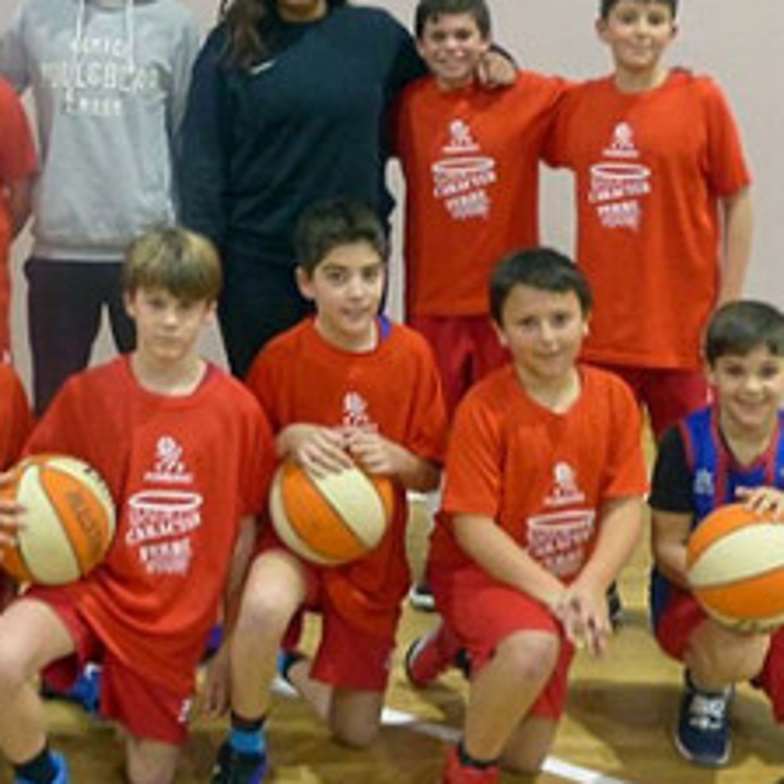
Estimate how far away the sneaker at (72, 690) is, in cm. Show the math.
Edges: (43, 689), (101, 689)
Actual span parallel to the image plane ≈ 11.6 cm
Span in the image = 101 - 43 = 58 px
Focal length ≈ 1450 px
Depth = focal length · actual span / span in the image = 1450 · 11.6 / 58 = 290.0 cm
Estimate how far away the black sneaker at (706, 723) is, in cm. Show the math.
Edges: (708, 690), (700, 766)
Actual span parallel to the image plane ≈ 14.2 cm
Span in the image = √((708 - 700)² + (766 - 690)²) = 76 px
Depth = focal length · actual span / span in the image = 1450 · 14.2 / 76 = 270.9 cm
